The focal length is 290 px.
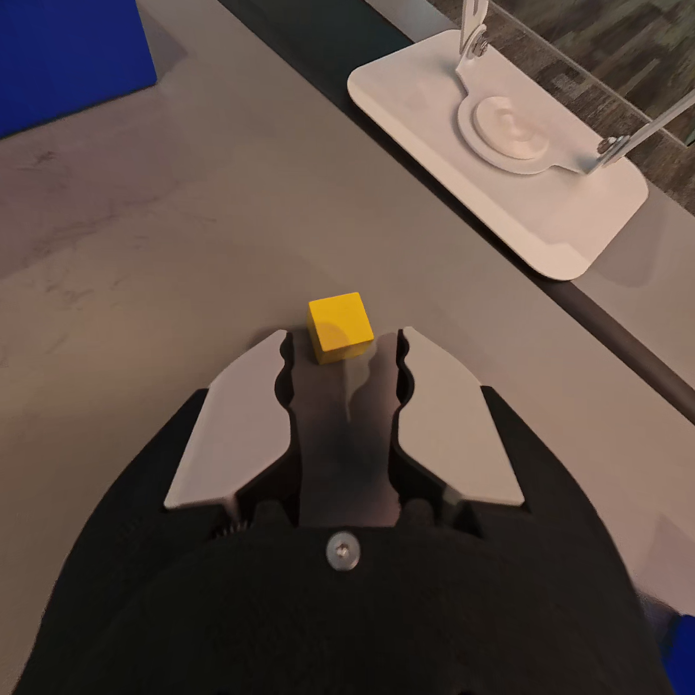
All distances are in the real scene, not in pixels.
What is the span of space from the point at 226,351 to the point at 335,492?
0.283ft

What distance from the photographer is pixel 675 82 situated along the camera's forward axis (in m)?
1.917

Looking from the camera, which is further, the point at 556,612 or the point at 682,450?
the point at 682,450

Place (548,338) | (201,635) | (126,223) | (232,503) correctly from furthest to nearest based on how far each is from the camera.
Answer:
(548,338) > (126,223) > (232,503) > (201,635)

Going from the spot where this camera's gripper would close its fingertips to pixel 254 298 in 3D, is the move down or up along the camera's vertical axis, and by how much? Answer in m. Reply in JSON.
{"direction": "up", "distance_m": 0.020}

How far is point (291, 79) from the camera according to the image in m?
0.215

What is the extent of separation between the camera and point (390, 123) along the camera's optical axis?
213 millimetres

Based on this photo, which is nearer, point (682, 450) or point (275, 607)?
point (275, 607)

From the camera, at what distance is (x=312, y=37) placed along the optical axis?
23.4 cm

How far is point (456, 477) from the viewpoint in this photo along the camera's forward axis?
66mm

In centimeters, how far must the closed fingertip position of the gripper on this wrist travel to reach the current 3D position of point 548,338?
13.2

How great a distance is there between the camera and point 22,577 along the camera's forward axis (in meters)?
0.108

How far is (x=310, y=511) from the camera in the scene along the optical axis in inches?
5.15

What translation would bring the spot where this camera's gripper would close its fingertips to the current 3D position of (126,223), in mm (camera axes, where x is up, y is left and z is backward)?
(61, 119, -13)

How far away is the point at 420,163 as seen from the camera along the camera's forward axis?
0.210 metres

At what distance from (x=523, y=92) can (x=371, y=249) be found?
0.219 metres

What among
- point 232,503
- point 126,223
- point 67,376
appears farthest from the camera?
point 126,223

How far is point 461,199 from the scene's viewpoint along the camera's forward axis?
201mm

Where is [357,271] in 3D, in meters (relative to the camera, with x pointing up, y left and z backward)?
(0.045, -0.006, -0.174)

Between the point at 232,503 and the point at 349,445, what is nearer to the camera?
the point at 232,503

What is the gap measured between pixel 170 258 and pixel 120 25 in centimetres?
12.9

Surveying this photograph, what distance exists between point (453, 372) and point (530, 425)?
9.7 cm

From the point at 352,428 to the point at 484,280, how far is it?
12.7 cm

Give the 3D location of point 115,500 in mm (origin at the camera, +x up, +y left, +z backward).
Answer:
(-33, 49, -62)

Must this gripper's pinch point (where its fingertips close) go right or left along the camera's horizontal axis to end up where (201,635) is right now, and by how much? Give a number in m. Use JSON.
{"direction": "left", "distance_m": 0.019}

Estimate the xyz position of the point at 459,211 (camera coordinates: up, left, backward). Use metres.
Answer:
(0.095, -0.078, -0.204)
